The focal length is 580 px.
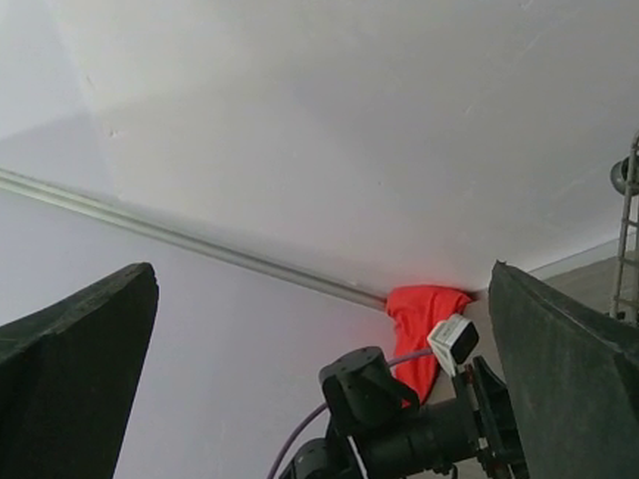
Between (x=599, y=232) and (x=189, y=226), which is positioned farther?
(x=189, y=226)

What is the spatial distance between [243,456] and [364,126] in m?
0.701

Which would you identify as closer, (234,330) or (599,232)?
(599,232)

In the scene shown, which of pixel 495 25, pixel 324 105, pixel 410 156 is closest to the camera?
pixel 495 25

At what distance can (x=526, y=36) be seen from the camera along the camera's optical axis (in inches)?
14.42

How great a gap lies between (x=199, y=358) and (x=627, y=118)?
32.40 inches

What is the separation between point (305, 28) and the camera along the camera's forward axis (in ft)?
1.398

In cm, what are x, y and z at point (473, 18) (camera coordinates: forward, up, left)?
(36.6, 14.4, -10.0)

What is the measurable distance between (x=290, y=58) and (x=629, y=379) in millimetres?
427

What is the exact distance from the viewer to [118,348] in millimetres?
125

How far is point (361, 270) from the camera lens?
99.2cm

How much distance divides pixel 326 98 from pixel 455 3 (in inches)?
6.80

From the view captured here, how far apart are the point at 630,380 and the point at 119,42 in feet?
1.768

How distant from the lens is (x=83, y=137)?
2.541ft

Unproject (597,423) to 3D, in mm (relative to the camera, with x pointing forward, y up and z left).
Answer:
(91, -29, -43)

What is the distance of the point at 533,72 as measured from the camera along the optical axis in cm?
39.9

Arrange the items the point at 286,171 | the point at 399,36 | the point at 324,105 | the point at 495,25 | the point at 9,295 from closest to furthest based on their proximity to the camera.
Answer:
the point at 495,25 < the point at 399,36 < the point at 324,105 < the point at 286,171 < the point at 9,295

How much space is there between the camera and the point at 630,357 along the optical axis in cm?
8.5

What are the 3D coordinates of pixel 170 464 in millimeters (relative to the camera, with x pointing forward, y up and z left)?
(995, -377, 251)

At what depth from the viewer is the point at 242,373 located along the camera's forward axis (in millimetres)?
1050

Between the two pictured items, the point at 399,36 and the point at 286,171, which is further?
the point at 286,171

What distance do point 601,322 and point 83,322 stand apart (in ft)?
0.304

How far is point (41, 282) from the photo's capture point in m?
1.016
